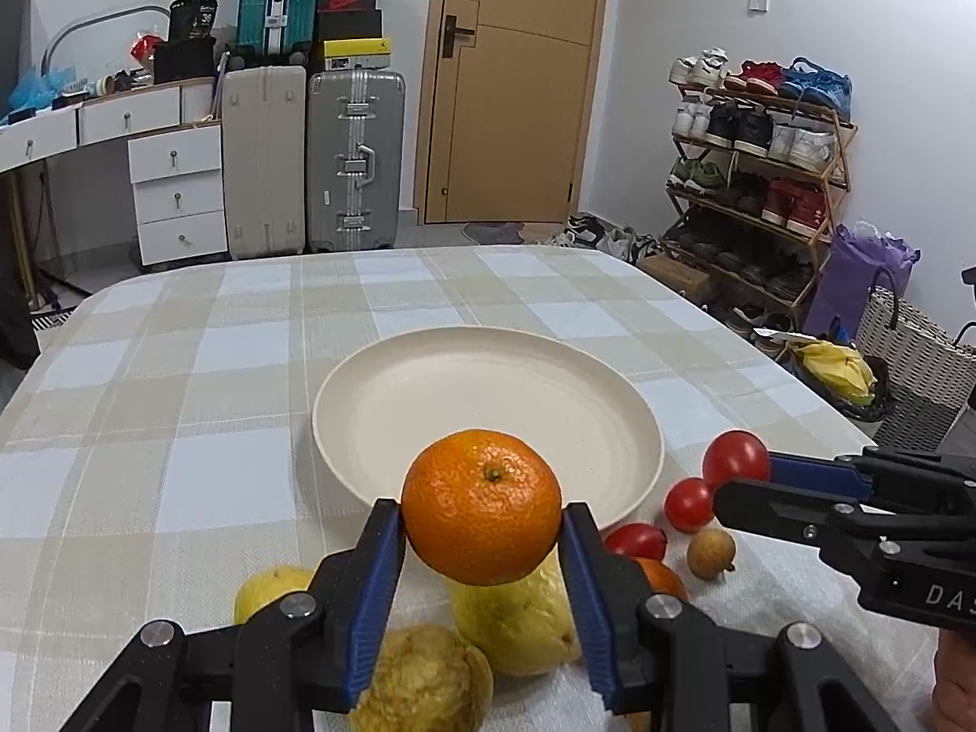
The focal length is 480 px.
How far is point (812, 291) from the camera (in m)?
1.405
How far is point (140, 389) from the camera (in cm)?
30.4
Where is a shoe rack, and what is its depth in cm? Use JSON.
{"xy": [835, 181], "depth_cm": 122.3}
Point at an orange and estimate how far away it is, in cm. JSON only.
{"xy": [482, 503], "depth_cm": 10.8}
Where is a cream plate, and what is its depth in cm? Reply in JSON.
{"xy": [408, 389], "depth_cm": 32.2}
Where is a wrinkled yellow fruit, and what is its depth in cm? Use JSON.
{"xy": [425, 704], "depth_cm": 12.0}
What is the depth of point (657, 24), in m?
2.003
